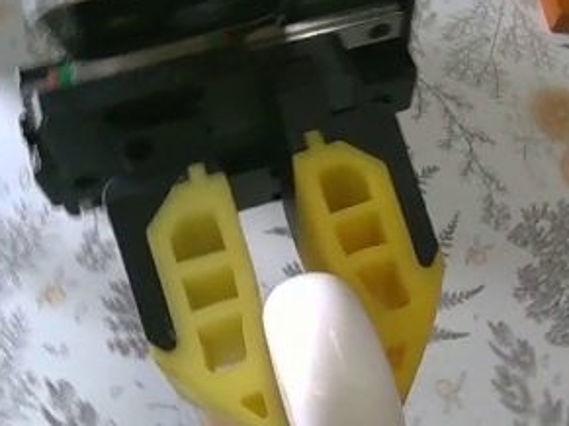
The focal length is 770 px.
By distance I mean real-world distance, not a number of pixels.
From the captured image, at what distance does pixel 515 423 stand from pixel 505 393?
0.014 metres

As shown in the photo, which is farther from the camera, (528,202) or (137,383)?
(528,202)

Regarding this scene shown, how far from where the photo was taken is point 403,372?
16.6 centimetres

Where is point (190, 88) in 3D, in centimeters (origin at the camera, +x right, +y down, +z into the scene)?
(-2.1, -2.8, 17.5)

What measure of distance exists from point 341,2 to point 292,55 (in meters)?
0.021

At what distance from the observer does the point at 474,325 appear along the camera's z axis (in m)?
0.367

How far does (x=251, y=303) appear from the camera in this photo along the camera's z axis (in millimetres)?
166

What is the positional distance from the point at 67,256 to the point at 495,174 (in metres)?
0.224

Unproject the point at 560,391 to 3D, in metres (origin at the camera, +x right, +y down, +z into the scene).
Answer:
(0.132, 0.086, 0.353)

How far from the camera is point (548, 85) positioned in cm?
45.0

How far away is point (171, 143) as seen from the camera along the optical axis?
0.569 feet

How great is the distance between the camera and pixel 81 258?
1.204 ft

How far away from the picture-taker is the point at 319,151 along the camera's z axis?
0.170 meters

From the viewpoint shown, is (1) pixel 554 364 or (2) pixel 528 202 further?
(2) pixel 528 202

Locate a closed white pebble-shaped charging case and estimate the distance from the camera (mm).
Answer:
(335, 393), 145 mm

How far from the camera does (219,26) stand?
0.147 metres

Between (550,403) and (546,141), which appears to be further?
(546,141)

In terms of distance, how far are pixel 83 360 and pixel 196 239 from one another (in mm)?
196
